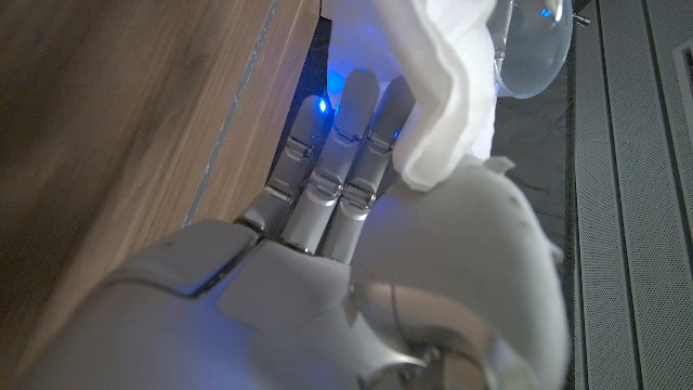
Distance of the tissue located at (444,80) from the lens?
(A) 6.5cm
(B) 11.2cm
=> (A) 6.5cm
Tell me the distance from the camera to point (578,209).
(A) 71.8cm
(B) 121.7cm
=> (B) 121.7cm
quick q: point (248,293) under 8cm from the cam?
(A) No
(B) Yes
=> (B) Yes
